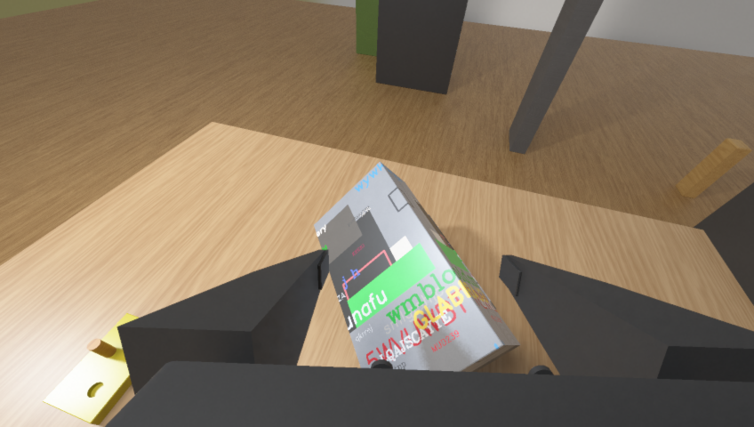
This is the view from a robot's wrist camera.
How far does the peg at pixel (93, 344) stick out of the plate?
0.018m.

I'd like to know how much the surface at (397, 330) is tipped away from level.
42 degrees.

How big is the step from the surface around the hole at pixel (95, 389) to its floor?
0.004m.

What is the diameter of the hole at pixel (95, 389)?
0.010m.

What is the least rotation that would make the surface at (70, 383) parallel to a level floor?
0 degrees.

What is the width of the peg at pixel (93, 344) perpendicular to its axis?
0.008m.

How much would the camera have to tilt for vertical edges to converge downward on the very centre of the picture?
43 degrees.

